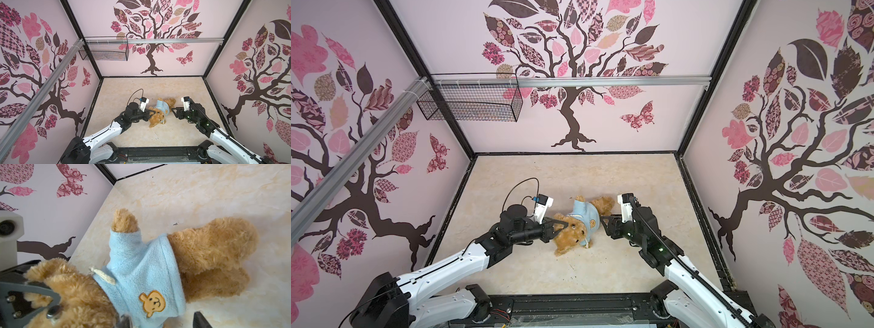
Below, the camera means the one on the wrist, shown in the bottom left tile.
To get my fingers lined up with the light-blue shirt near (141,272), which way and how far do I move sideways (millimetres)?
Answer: 21 millimetres to the left
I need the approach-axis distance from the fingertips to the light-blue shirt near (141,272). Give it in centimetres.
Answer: Roughly 6.2 centimetres
